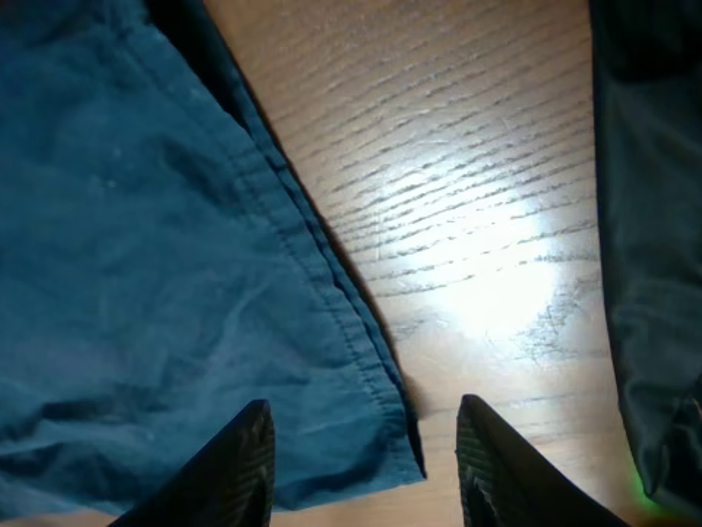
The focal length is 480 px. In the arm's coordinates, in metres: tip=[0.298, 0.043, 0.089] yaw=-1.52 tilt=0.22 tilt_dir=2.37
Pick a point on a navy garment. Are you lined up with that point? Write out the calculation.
Navy garment: pixel (130, 299)
Going straight down, the gripper lands at: (407, 205)
Offset right in the image ~ -0.136 m
Offset up in the image ~ -0.064 m
Image right, in the arm's axes = (cos(yaw), sin(yaw)) = (cos(-1.52), sin(-1.52)) = (0.051, -0.999)
Image up, in the arm's axes = (-sin(yaw), cos(yaw)) = (0.999, 0.051)
Move = offset right * image right + offset up * image up = -0.136 * (0.051, -0.999) + (-0.064) * (0.999, 0.051) = (-0.071, 0.133) m
Target = tip + move = (0.298, 0.043) + (-0.071, 0.133) = (0.227, 0.176) m
Distance to move = sqrt((-0.071)**2 + 0.133**2) = 0.151 m
Lined up (within 0.02 m)? 0.151 >= 0.02, so no
